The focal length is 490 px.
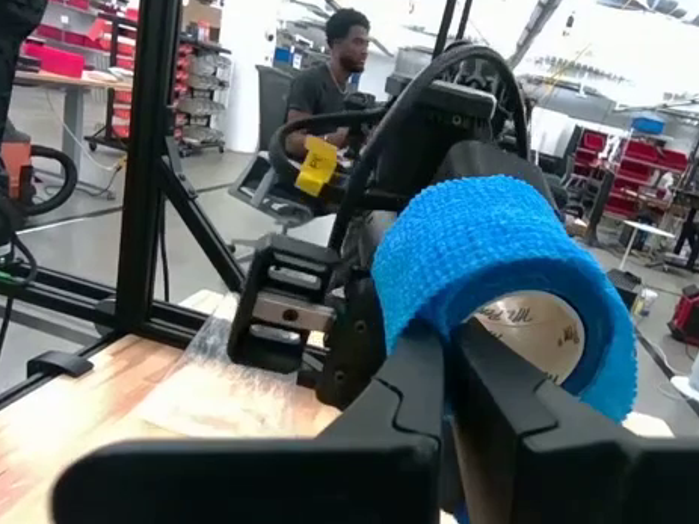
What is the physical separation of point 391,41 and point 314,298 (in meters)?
4.922

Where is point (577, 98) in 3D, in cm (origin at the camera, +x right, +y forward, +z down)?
(224.5, 457.9, -160.5)

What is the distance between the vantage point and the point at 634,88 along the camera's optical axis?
4.392m

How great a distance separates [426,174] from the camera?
0.862ft

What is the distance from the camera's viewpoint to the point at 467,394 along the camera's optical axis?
0.082 meters

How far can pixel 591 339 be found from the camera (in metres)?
0.107

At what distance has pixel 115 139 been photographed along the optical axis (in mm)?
3748

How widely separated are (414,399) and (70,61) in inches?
148.39

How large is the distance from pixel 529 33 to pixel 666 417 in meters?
3.732

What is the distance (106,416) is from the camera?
0.515m

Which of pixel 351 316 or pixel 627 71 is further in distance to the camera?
pixel 627 71

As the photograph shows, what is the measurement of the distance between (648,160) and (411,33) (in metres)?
2.585

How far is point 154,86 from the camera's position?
0.567 m

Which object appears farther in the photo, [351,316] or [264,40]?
[264,40]

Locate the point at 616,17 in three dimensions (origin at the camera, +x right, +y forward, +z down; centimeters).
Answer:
(248.7, 427.7, -227.8)

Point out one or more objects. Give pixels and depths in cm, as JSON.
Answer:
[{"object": "pale cardboard core", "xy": [532, 328], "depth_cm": 11.0}]

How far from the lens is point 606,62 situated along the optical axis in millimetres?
4410

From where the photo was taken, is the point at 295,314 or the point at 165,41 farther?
the point at 165,41
